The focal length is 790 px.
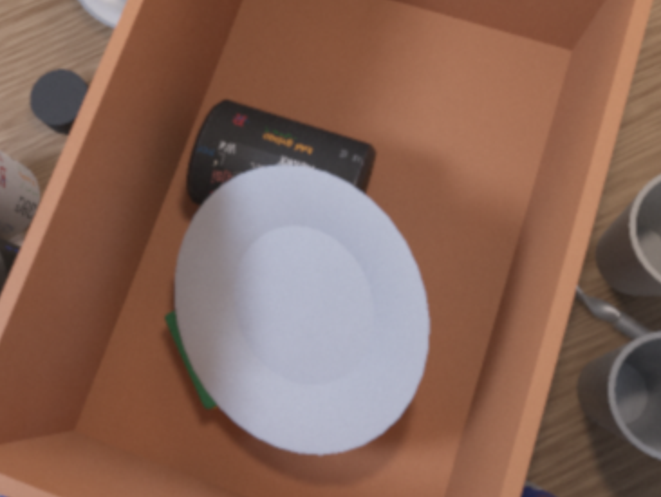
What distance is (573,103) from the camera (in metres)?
0.492

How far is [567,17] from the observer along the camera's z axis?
0.525 meters

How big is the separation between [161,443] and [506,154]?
0.308m

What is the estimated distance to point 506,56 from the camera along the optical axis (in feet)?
1.871

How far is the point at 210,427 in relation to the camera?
53.7 cm

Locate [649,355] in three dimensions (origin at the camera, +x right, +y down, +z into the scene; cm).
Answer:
(19.3, 6.4, 49.5)

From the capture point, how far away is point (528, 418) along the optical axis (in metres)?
0.369

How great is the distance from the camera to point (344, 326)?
467mm

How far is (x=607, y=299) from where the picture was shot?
54.5 cm

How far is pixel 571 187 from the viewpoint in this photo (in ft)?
1.366

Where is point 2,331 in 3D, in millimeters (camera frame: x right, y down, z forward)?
(-159, 40, 383)

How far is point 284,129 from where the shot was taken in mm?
498

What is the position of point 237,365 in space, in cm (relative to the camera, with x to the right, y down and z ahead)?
(-5.8, 7.3, 50.1)
